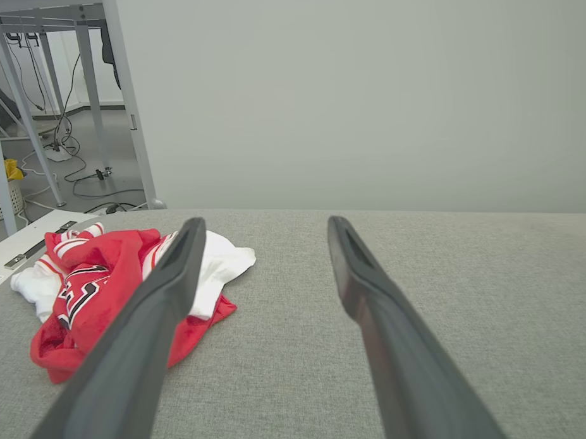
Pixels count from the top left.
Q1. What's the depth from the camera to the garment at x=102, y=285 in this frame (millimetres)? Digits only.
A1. 239

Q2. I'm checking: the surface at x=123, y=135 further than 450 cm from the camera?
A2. Nope

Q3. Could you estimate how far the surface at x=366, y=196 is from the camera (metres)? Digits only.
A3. 0.712

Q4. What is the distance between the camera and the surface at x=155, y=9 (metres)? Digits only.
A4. 0.520

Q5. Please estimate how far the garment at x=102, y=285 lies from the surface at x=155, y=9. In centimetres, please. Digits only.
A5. 53.7

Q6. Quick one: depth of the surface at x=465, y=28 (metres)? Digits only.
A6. 0.535

